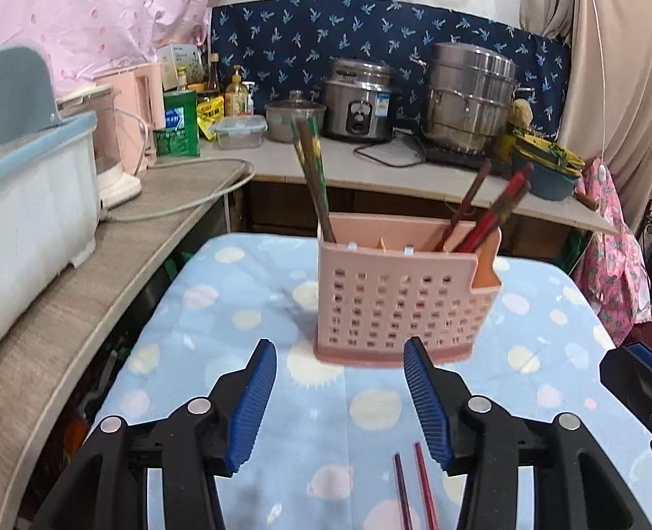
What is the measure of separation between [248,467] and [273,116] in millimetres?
875

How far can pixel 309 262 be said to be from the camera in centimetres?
47.7

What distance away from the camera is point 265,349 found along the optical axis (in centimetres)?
11.3

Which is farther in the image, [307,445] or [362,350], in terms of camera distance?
[362,350]

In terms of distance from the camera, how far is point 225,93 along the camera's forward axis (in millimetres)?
936

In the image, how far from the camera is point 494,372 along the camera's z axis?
12.38 inches

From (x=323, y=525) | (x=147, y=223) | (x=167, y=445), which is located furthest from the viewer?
(x=147, y=223)

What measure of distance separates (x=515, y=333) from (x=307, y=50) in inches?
45.17

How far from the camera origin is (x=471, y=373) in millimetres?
316

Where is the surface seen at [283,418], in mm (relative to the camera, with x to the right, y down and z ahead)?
(-41, 144, 272)

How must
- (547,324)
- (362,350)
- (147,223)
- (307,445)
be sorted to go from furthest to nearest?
(147,223) → (547,324) → (362,350) → (307,445)

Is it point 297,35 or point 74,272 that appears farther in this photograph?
point 297,35

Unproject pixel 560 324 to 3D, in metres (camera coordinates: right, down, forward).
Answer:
(0.351, 0.092, 0.375)

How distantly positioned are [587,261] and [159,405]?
115.4cm

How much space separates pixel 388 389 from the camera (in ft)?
0.989

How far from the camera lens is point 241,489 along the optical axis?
21.1 cm

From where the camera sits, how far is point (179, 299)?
15.41 inches

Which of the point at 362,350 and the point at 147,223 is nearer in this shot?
the point at 362,350

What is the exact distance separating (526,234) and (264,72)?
1115mm

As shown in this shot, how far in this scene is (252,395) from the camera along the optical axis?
8.9 cm

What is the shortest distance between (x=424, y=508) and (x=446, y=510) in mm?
20

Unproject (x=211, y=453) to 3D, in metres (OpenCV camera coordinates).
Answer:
(-0.028, 0.046, 0.063)

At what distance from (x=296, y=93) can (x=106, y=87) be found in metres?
0.584
